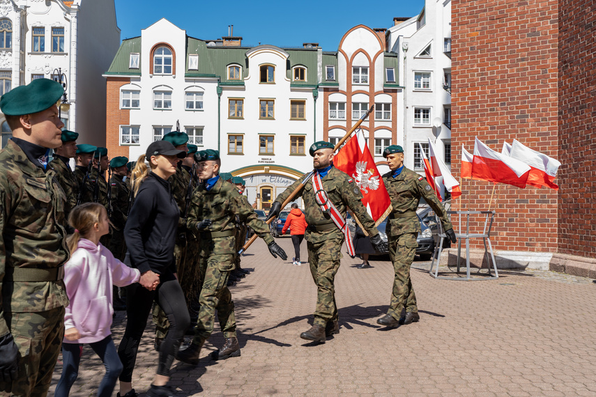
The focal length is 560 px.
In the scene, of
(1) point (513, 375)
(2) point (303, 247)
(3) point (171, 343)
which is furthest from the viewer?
(2) point (303, 247)

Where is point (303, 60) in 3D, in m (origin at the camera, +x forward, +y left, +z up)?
(46.03, -0.46, 11.37)

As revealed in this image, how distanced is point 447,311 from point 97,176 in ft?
17.7

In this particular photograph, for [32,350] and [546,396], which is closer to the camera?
[32,350]

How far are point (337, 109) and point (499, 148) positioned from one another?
106 feet

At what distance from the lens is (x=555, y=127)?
13.1m

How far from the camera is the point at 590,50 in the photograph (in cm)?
1211

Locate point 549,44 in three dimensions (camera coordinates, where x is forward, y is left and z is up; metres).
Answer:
(13.23, -5.98, 3.65)

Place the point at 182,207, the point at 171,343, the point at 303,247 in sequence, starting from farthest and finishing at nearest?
the point at 303,247 → the point at 182,207 → the point at 171,343

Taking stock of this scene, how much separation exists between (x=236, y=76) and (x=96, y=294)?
141 ft

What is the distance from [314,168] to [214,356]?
2455 millimetres

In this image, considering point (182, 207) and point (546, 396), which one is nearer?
point (546, 396)

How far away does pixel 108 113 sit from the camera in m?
43.6

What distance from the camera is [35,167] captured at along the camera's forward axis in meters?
2.59

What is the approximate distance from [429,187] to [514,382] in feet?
10.7

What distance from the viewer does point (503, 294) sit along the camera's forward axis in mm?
9672

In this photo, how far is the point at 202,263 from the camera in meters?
5.56

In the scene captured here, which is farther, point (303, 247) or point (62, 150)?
point (303, 247)

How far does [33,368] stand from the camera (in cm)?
254

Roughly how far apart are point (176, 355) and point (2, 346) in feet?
7.41

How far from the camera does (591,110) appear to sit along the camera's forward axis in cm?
1202

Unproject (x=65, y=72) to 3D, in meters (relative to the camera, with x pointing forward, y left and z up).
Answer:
(40.28, 16.78, 9.15)

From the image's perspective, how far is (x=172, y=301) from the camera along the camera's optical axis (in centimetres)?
424
